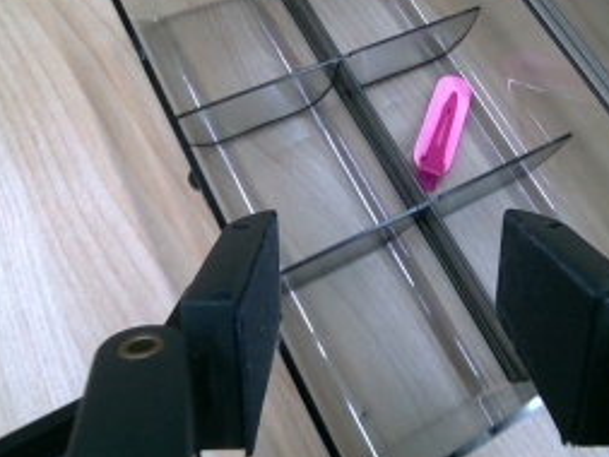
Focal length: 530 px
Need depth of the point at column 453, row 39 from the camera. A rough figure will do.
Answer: 8 inches.
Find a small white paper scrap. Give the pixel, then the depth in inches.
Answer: I can't answer that: there isn't a small white paper scrap in the photo.
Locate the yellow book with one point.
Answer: I don't see any yellow book in this image.
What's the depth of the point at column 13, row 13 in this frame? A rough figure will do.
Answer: 8 inches.
